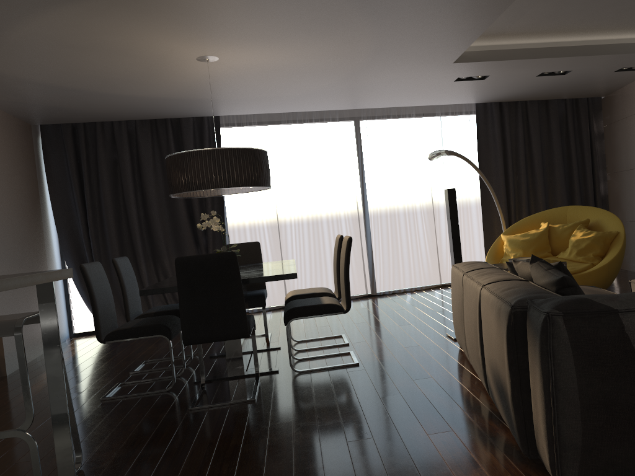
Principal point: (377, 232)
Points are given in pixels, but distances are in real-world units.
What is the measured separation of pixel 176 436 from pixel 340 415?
898 mm

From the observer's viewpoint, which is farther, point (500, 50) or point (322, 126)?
point (322, 126)

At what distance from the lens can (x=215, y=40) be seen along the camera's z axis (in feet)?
13.2

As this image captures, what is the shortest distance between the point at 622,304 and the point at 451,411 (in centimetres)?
128

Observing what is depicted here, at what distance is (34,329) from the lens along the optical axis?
5600 millimetres

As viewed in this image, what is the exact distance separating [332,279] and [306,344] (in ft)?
8.07

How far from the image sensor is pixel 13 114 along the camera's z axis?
559cm

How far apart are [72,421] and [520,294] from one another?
7.42 ft

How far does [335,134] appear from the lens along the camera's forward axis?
24.2 ft

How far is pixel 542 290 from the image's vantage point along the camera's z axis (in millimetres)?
2506

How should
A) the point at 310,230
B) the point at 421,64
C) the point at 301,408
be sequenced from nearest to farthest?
1. the point at 301,408
2. the point at 421,64
3. the point at 310,230

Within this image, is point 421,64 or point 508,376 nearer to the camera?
point 508,376

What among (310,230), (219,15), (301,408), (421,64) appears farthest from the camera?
(310,230)

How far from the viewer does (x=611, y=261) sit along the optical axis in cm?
534

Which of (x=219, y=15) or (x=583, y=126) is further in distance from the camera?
(x=583, y=126)

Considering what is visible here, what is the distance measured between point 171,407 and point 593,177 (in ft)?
21.9

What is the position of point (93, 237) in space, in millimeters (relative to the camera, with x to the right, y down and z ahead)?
(-3357, 60, 6444)

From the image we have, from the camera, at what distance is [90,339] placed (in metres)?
6.37

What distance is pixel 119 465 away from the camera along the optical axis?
8.76 feet

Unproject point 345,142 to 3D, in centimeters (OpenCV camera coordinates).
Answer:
(-43, -123, 745)

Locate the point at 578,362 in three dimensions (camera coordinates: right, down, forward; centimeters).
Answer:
(72, 47, 196)

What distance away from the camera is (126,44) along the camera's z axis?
3914 mm

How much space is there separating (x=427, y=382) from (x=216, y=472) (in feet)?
4.82
